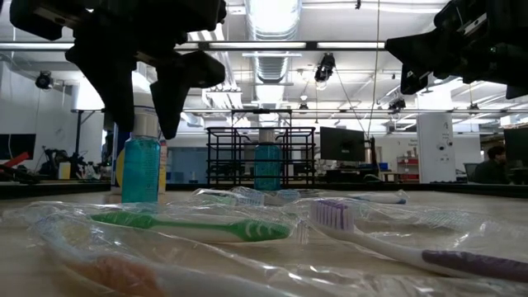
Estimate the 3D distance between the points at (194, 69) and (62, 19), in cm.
11.1
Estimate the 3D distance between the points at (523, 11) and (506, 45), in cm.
5.6
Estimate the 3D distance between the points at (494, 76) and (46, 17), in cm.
52.8
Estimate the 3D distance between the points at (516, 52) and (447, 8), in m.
0.110
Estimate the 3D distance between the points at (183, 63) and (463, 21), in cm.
38.8
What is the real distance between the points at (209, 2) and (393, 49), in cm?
28.1
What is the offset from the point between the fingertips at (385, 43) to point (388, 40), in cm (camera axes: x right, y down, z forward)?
0.2, -0.1, -0.5
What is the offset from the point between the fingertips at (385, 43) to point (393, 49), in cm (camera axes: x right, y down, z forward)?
0.9, 1.0, -0.4
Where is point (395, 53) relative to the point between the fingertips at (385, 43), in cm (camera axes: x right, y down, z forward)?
1.4, 1.4, 0.0
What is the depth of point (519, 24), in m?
0.373
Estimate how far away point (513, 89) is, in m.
0.399
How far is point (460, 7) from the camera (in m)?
0.380
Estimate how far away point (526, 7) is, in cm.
37.3
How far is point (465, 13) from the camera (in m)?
0.379
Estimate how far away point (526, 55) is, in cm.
36.6
